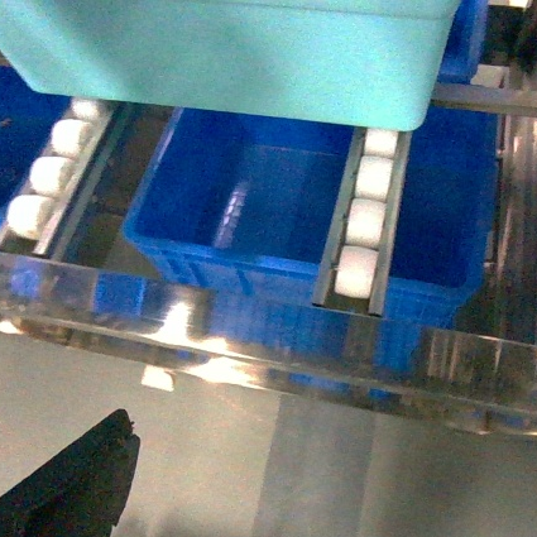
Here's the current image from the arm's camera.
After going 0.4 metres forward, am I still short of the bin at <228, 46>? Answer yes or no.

No

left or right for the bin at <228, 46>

Left!

